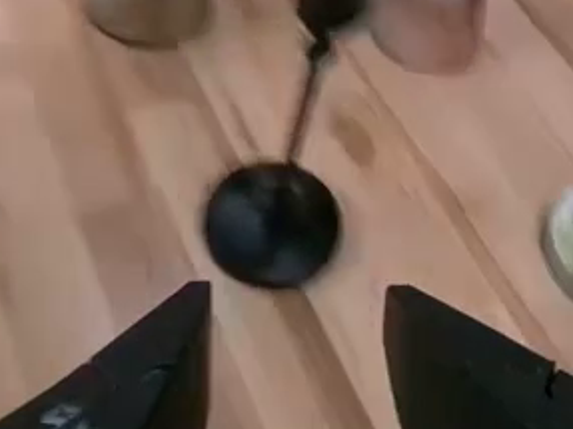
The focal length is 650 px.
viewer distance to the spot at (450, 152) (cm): 36.7
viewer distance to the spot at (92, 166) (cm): 32.6
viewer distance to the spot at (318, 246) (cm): 31.5
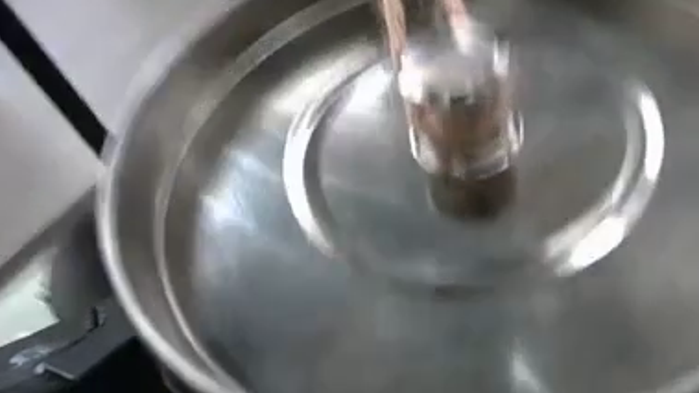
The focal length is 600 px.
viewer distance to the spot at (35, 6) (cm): 267.4
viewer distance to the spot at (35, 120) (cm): 212.2
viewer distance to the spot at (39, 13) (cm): 261.4
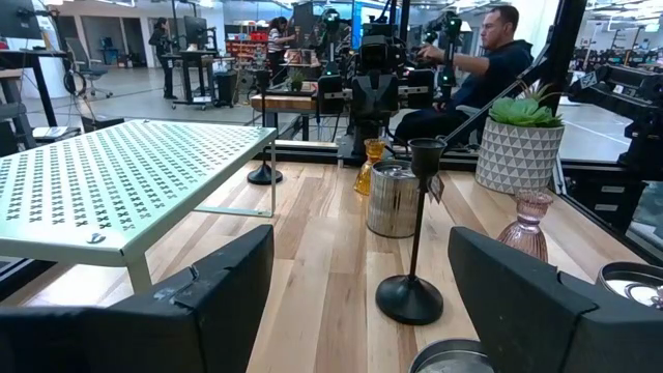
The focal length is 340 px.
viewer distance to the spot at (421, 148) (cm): 29.1
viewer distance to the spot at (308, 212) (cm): 53.9
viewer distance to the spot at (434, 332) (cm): 31.8
